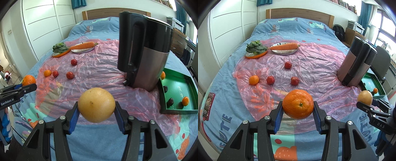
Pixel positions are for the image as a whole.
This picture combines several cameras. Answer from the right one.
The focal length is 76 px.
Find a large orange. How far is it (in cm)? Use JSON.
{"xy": [298, 104], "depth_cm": 9.1}
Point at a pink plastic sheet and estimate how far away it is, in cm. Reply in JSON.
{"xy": [309, 69], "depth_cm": 35.9}
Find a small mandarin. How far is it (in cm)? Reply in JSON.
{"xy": [254, 80], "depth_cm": 27.0}
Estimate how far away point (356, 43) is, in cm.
21.0
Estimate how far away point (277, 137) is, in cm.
16.5
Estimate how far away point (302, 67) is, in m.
0.360
